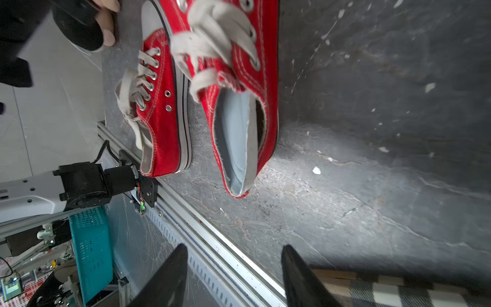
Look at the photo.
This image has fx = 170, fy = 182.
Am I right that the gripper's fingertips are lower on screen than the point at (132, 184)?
Yes.
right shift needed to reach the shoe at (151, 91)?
no
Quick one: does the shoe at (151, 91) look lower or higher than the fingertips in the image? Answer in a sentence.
The shoe at (151, 91) is higher in the image.
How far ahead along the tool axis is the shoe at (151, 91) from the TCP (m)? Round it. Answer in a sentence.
The approach-axis offset between the TCP and the shoe at (151, 91) is 0.20m.
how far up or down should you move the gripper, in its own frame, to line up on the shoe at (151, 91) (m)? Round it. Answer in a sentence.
Measured in the wrist cam image, the shoe at (151, 91)'s vertical distance from the end effector's aim line is 0.05m up.
